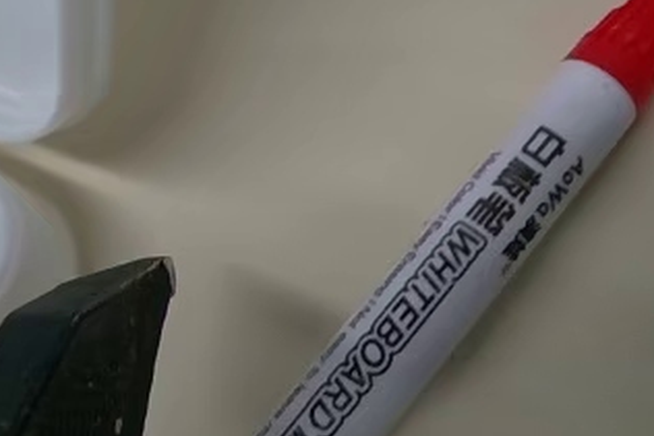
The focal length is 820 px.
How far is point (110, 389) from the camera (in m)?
0.080
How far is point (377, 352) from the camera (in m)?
0.114
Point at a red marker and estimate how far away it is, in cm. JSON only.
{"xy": [437, 298], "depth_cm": 11.6}
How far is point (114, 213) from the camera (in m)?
0.135
